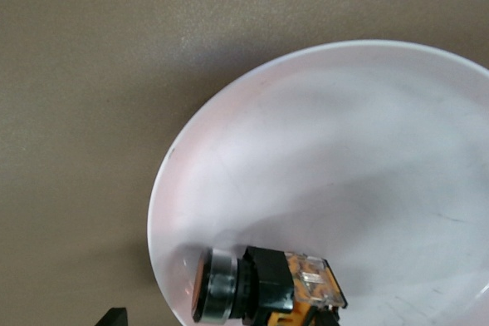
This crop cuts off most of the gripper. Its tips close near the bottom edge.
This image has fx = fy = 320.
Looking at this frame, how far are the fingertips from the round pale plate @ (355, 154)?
4.0 in
